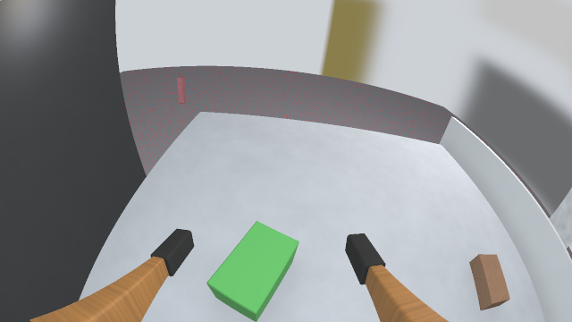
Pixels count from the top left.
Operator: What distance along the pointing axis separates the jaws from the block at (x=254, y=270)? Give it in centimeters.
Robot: about 4.6 centimeters
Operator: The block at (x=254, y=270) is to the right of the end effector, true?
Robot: no
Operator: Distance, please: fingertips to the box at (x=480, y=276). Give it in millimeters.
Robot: about 343 millimeters
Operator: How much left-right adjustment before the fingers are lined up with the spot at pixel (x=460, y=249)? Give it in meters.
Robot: 0.309 meters to the right
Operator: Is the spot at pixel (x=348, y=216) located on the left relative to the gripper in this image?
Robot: no
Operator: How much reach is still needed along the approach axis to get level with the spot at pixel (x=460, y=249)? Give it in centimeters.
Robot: about 11.1 centimeters
